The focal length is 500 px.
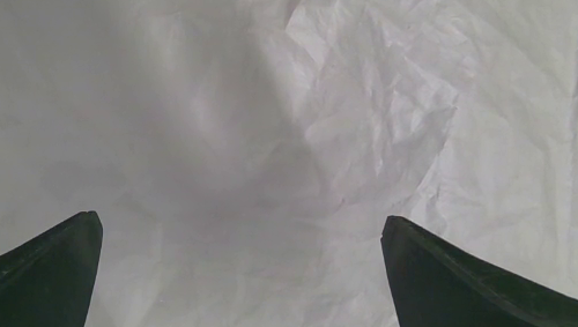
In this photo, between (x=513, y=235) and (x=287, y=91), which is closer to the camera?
(x=287, y=91)

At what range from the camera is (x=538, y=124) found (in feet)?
0.681

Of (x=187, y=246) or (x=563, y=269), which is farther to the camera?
(x=563, y=269)

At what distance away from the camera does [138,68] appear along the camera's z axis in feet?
0.608

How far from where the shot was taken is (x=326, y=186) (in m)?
0.197

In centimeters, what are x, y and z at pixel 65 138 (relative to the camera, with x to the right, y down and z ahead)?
(-8.8, -1.0, 18.8)

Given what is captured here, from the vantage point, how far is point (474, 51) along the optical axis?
0.189 metres

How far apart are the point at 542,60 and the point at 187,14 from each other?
5.47 inches

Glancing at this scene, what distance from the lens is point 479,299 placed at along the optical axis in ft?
0.299

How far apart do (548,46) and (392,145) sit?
7.4 centimetres

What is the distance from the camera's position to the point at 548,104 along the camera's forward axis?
20.7 centimetres

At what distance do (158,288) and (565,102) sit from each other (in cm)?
18.6

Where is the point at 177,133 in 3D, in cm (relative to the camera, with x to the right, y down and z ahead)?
(-4.5, -1.2, 19.5)

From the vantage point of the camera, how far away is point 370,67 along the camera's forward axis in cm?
18.4

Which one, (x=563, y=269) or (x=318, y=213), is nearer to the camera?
(x=318, y=213)

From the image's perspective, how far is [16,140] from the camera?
0.185 meters

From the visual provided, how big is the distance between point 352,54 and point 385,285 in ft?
0.308

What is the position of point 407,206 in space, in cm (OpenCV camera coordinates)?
(4.5, 1.6, 19.4)

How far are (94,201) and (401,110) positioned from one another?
4.98 inches

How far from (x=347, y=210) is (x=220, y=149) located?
56mm

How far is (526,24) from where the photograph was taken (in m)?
0.195
